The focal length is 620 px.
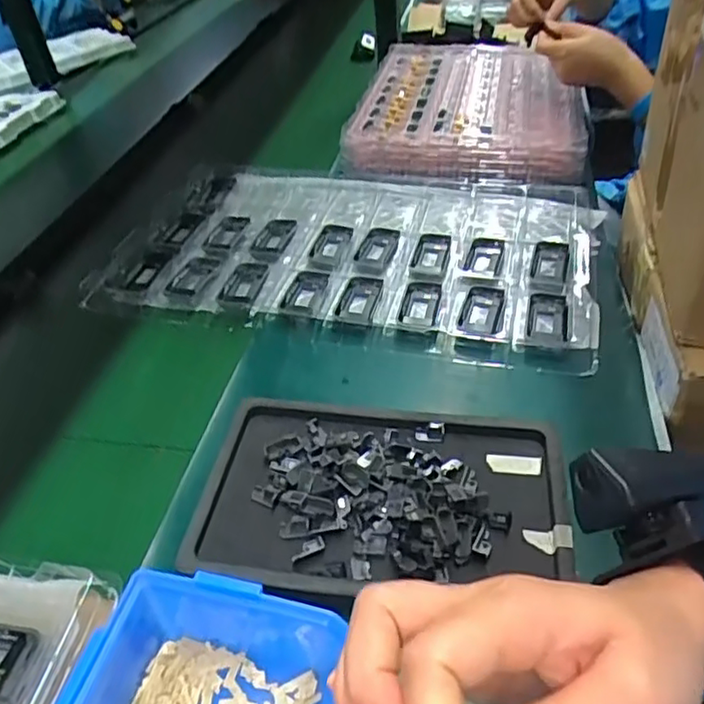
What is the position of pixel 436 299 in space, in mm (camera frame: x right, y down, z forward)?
(85, -53, 627)

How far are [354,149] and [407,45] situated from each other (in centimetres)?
27.9

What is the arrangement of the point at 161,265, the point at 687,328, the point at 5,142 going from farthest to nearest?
the point at 5,142
the point at 161,265
the point at 687,328

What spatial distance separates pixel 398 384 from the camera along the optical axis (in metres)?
0.543

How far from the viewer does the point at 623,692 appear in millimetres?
182

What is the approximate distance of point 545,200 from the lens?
0.764 m

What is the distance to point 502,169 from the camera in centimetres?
79.0

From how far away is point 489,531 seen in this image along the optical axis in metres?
0.418

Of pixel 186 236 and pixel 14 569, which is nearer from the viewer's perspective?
pixel 14 569

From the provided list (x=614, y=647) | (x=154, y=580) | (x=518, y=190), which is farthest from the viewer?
(x=518, y=190)

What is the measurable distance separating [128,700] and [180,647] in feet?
0.123

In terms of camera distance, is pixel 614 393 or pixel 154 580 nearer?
pixel 154 580

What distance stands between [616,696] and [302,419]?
333 millimetres

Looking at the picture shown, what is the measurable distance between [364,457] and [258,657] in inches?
5.77

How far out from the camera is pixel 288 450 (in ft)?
1.522

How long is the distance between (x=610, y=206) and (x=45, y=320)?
3.143ft

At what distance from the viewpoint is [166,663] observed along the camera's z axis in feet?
1.189

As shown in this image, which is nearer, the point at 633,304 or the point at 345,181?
the point at 633,304

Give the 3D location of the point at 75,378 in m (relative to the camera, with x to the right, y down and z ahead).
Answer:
(-0.338, 0.032, 0.761)

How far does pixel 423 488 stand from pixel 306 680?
0.469 feet

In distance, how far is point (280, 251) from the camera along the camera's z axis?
26.98 inches

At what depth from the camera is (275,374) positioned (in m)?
0.566

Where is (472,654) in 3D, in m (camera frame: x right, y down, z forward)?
(0.036, 0.090, 0.186)
